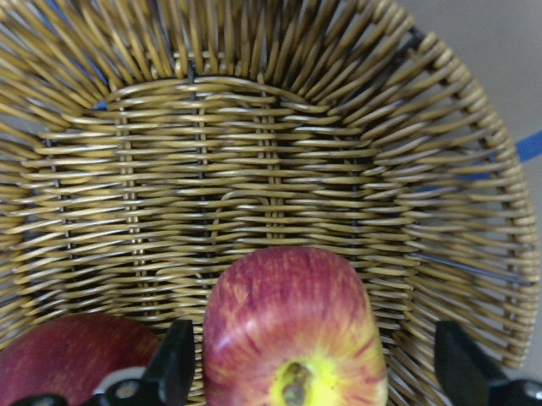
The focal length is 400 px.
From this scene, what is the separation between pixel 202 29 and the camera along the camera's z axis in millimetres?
168

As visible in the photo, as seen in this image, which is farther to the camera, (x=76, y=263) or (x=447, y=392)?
(x=76, y=263)

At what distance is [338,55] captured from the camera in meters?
0.16

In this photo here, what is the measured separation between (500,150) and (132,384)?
0.477 ft

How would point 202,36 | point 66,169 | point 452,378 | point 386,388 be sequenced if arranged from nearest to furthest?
point 452,378
point 386,388
point 202,36
point 66,169

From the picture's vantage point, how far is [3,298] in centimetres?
19.6

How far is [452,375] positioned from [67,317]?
0.17 meters

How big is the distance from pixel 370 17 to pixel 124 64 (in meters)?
0.11

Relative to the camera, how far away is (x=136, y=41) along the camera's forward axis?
0.549 ft

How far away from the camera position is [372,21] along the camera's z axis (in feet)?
0.48

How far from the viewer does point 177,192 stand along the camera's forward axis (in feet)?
0.63

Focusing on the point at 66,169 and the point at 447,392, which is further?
the point at 66,169

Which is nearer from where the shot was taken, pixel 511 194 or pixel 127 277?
pixel 511 194

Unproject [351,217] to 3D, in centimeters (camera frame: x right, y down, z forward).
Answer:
(3.5, 0.7, 19.3)

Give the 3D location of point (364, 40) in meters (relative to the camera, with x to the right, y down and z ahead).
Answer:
(0.034, -0.064, 0.156)

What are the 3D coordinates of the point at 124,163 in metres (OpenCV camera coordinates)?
(-0.074, -0.019, 0.188)

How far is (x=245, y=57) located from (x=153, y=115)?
0.05m

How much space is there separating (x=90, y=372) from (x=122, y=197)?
3.18 inches

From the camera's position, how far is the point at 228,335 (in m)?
0.13

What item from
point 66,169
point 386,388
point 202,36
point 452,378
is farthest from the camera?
point 66,169

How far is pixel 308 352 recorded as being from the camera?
13.1 cm

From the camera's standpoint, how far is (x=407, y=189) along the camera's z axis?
0.18 meters

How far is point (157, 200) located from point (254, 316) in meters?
0.09
